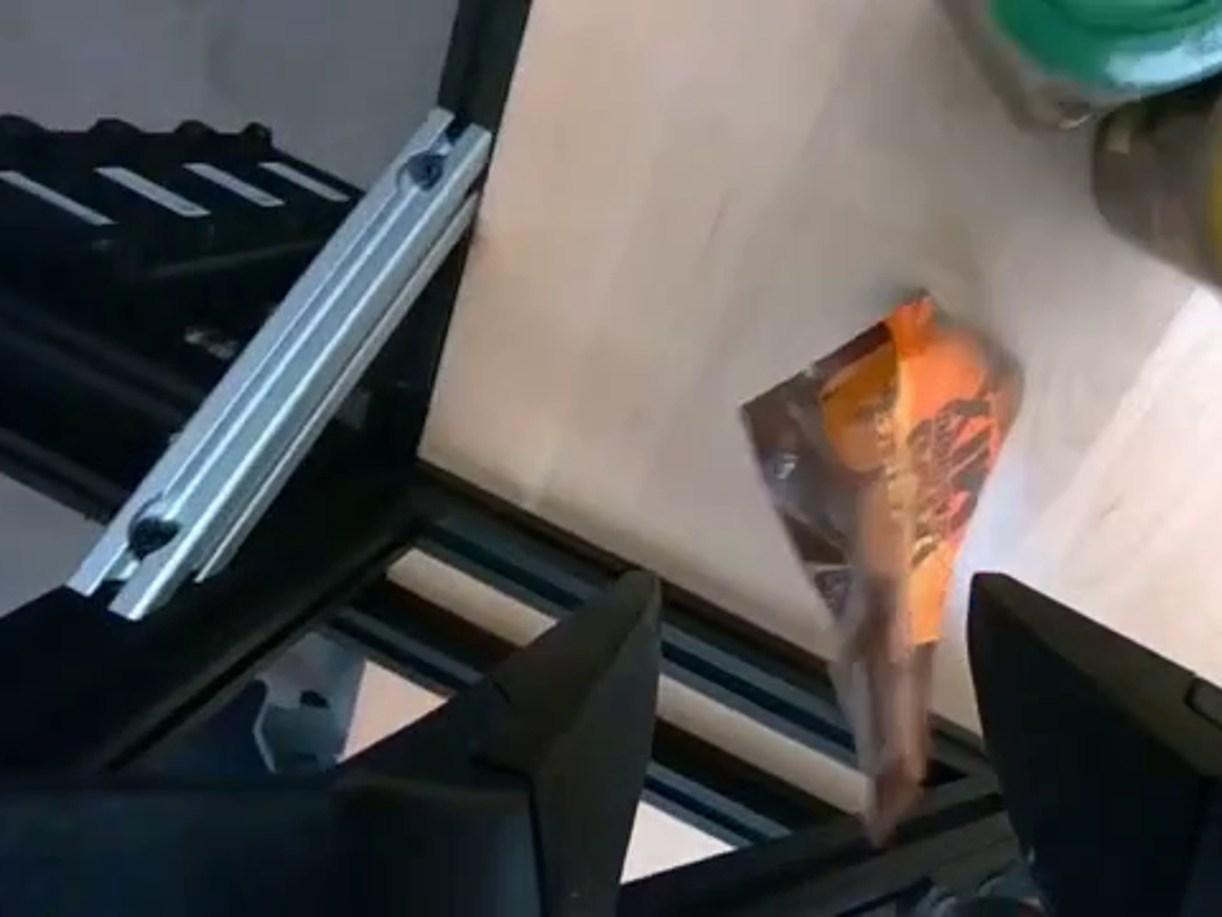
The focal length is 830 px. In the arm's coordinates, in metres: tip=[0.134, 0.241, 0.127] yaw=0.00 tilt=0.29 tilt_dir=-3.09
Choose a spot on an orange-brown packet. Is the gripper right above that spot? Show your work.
Orange-brown packet: at (897, 485)
Going straight down, the gripper lands at: (833, 556)
Offset right in the picture ≈ 0.007 m
Offset up in the picture ≈ 0.008 m
Picture right, in the arm's axes = (cos(yaw), sin(yaw)) = (cos(0.00), sin(0.00)) = (1.000, 0.000)
Picture up, in the arm's axes = (-sin(yaw), cos(yaw)) = (0.000, 1.000)
Move = offset right · picture right + offset up · picture up = 0.007 · (1.000, 0.000) + 0.008 · (0.000, 1.000) = (0.007, 0.008) m
New position = tip + move = (0.134, 0.241) + (0.007, 0.008) = (0.141, 0.249) m
Distance to move = √(0.007² + 0.008²) = 0.011 m
Lined up (within 0.02 m)? 0.011 < 0.02, so yes
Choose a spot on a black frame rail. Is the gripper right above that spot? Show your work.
Black frame rail: at (459, 286)
Going straight down, the gripper lands at: (833, 556)
Offset right in the picture ≈ -0.134 m
Offset up in the picture ≈ 0.016 m
Picture right, in the arm's axes = (cos(yaw), sin(yaw)) = (cos(0.00), sin(0.00)) = (1.000, 0.000)
Picture up, in the arm's axes = (-sin(yaw), cos(yaw)) = (0.000, 1.000)
Move = offset right · picture right + offset up · picture up = -0.134 · (1.000, 0.000) + 0.016 · (0.000, 1.000) = (-0.134, 0.016) m
New position = tip + move = (0.134, 0.241) + (-0.134, 0.016) = (0.000, 0.257) m
Distance to move = √((-0.134)² + 0.016²) = 0.135 m
Lined up (within 0.02 m)? 0.135 ≥ 0.02, so no
